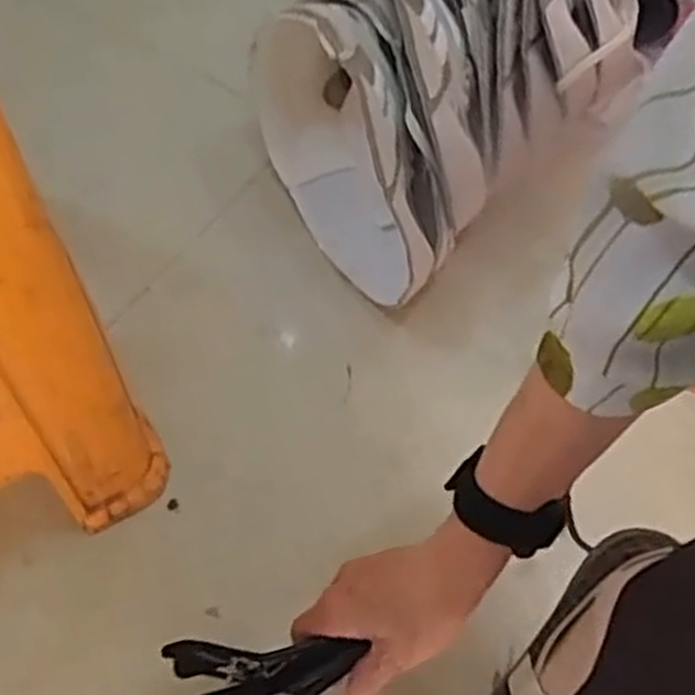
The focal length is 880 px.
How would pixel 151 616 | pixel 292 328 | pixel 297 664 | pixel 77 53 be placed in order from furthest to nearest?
pixel 77 53 → pixel 292 328 → pixel 151 616 → pixel 297 664

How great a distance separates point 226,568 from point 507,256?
372mm

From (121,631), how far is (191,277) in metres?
0.294

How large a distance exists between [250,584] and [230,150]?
0.474 m

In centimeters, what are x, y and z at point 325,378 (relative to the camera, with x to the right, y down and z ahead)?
(-1.8, 2.5, 69.4)

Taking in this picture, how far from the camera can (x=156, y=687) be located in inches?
21.11

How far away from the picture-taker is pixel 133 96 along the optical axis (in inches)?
36.96

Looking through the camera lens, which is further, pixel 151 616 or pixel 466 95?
pixel 466 95

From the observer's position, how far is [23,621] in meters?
0.552

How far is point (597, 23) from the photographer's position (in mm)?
767

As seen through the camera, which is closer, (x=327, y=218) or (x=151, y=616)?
(x=151, y=616)

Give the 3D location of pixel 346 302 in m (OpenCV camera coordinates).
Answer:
(-0.002, -0.036, 0.728)

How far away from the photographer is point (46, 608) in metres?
0.559

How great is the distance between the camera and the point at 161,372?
0.676 metres

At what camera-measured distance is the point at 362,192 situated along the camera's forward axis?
77.5cm

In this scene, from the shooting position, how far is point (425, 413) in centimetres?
67.9

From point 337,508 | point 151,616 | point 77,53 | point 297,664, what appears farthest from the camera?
point 77,53

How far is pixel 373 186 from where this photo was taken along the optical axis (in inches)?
30.57

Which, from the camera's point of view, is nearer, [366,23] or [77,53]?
[366,23]

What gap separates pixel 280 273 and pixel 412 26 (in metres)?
0.216

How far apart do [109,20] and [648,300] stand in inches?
33.93

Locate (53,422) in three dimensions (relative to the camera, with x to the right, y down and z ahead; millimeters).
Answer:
(-173, 44, 509)

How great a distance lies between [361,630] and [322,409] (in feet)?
0.736
